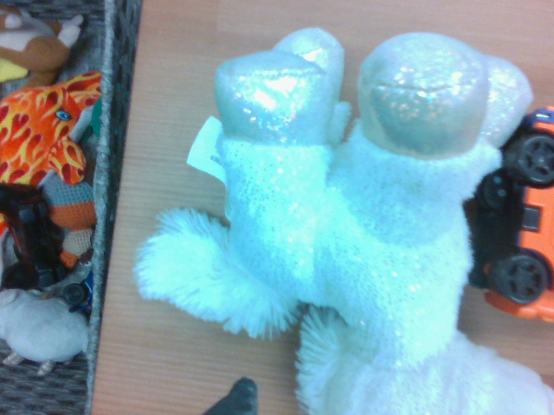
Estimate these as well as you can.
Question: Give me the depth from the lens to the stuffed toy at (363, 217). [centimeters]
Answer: 18.6 centimeters

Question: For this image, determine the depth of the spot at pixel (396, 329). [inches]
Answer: 7.5 inches

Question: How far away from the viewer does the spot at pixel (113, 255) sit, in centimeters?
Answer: 25.2 centimeters

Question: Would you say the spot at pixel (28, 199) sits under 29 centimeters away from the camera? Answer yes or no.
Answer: No

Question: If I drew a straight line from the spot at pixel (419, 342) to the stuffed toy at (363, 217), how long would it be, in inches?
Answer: 2.0 inches

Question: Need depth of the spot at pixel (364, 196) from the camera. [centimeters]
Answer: 18.3 centimeters

